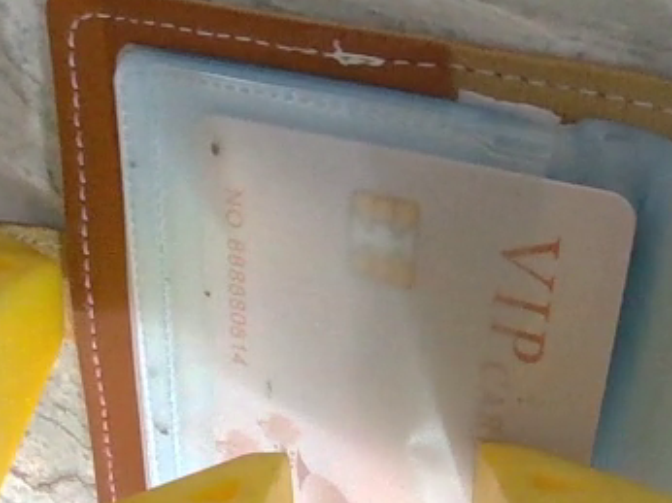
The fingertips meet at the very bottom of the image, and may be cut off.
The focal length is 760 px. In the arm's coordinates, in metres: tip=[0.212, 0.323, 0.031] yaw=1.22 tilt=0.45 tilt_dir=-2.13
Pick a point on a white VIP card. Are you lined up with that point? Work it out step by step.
White VIP card: at (408, 307)
Where the gripper would land: (406, 450)
Gap right in the image ≈ 0.001 m
Gap up in the image ≈ 0.022 m
Image right, in the arm's axes = (cos(yaw), sin(yaw)) = (cos(1.22), sin(1.22)) = (0.344, 0.939)
Image up, in the arm's axes = (-sin(yaw), cos(yaw)) = (-0.939, 0.344)
Move = gap right · image right + gap up · image up = 0.001 · (0.344, 0.939) + 0.022 · (-0.939, 0.344) = (-0.020, 0.009) m
Goal = tip + move = (0.212, 0.323) + (-0.020, 0.009) = (0.192, 0.332) m
Distance to move = √((-0.020)² + 0.009²) = 0.022 m
Lined up (within 0.02 m)? 0.022 ≥ 0.02, so no
